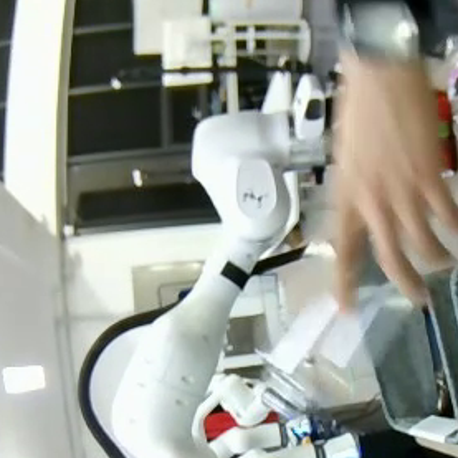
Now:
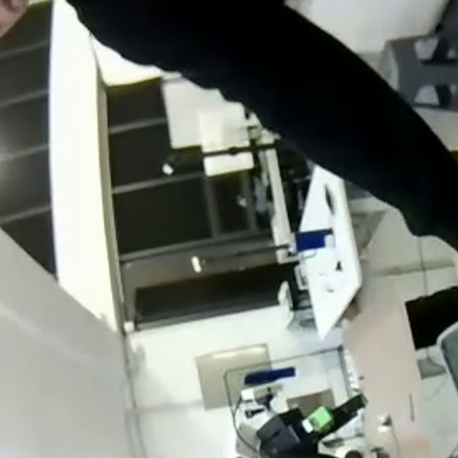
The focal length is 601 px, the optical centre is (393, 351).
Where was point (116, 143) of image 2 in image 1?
[79, 45]
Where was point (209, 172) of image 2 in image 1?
[166, 84]
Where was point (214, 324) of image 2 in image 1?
[154, 237]
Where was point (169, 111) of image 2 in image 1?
[136, 17]
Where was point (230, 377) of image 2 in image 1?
[164, 292]
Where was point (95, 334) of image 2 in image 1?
[33, 238]
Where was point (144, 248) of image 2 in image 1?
[93, 152]
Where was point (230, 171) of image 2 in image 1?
[189, 84]
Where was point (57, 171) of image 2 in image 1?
[14, 68]
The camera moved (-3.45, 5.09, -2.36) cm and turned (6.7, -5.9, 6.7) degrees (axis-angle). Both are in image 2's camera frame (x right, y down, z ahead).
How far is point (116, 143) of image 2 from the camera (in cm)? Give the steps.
Same point in image 1: (79, 45)
Lens distortion: too large to triangulate
Depth by eye ≈ 466.2 cm
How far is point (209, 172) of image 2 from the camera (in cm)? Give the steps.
Same point in image 1: (166, 84)
Lens distortion: too large to triangulate
Depth by eye ≈ 485.9 cm
